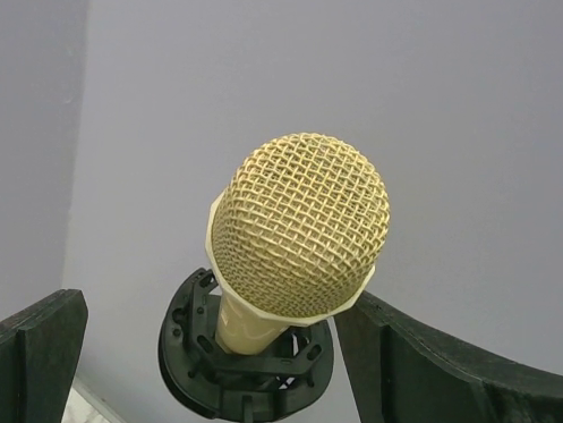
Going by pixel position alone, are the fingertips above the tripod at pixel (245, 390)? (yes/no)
yes
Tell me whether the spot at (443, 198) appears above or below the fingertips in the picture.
above
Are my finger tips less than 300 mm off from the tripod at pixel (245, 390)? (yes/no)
yes
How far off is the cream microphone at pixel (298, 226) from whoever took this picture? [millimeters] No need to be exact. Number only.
98
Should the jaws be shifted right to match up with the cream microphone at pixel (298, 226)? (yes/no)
yes
